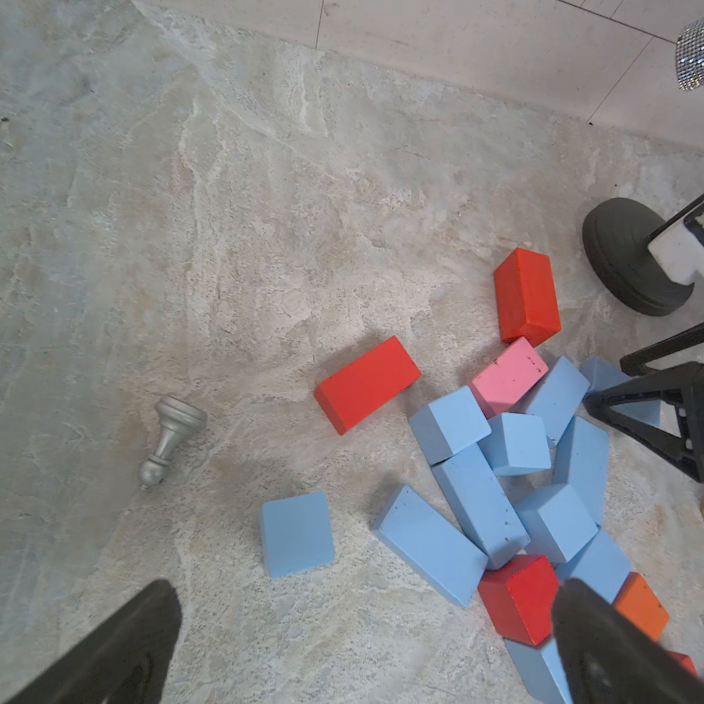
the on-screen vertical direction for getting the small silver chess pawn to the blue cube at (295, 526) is down
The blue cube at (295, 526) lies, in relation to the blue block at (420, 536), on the left side of it in the image.
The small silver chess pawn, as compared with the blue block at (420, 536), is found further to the left in the image.
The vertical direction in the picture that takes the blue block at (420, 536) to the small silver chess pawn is up.
